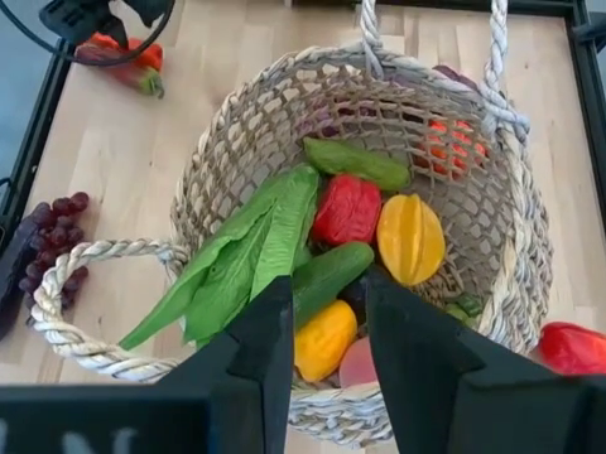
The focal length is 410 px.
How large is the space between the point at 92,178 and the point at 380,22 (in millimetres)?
455

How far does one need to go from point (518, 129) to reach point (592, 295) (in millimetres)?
310

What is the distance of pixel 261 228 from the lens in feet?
1.014

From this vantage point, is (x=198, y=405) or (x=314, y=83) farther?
(x=314, y=83)

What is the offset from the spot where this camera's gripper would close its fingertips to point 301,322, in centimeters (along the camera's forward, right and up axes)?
(24.2, -0.8, -6.5)

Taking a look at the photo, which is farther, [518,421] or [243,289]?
[243,289]

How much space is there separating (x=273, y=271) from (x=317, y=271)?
0.078m

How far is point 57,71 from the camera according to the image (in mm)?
535

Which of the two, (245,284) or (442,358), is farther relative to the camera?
(245,284)

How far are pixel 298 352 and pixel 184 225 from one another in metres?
0.155

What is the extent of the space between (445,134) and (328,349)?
231 mm

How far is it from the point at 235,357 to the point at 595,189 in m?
0.591

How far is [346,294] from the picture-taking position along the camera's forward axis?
37.7cm

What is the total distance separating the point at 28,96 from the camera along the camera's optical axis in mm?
1459

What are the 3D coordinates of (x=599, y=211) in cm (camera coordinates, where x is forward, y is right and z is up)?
(50.5, 36.3, 1.9)

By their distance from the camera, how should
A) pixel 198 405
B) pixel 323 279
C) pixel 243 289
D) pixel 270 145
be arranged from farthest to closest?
pixel 270 145, pixel 323 279, pixel 243 289, pixel 198 405

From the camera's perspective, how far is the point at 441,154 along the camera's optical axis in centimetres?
42.4

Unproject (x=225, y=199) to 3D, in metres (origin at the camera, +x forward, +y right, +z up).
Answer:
(0.353, -0.069, 0.024)

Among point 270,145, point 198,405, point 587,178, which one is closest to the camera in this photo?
point 198,405

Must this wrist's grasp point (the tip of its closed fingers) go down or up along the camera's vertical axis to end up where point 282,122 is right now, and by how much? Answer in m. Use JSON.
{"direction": "up", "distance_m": 0.120}

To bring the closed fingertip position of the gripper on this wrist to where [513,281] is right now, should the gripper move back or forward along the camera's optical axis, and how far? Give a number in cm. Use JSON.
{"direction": "forward", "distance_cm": 11.8}

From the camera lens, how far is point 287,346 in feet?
0.259

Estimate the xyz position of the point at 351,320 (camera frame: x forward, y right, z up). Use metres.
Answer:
(0.371, 0.044, -0.086)

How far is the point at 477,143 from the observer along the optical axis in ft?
1.244

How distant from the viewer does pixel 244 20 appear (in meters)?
0.582

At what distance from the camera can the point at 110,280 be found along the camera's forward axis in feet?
1.482

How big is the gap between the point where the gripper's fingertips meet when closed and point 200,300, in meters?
0.161
